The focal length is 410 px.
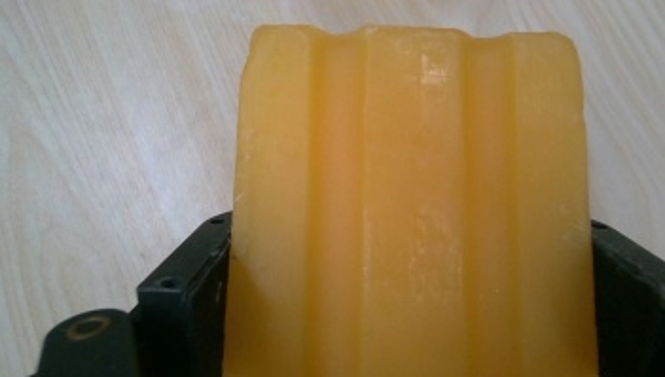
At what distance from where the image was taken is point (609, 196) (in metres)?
0.147

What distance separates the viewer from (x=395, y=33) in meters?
0.082

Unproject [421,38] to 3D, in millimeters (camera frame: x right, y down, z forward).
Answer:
(18, -29, 81)

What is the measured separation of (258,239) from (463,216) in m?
0.038

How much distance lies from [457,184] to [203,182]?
0.104m

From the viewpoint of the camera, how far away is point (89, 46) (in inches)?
6.48

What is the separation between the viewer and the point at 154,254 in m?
0.148

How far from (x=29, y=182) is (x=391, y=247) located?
0.475 feet

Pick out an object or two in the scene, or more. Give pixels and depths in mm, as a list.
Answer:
- block (413, 232): 73 mm

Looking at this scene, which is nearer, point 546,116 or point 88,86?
point 546,116

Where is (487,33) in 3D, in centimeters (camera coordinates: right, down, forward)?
(6.1, -6.1, 16.0)

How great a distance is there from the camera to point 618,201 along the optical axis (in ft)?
0.480

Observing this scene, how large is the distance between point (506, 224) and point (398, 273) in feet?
0.072

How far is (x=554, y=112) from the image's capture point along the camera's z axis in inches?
3.04

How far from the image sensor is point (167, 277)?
0.219 ft

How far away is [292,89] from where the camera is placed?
0.081 m

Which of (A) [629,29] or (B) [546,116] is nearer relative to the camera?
(B) [546,116]
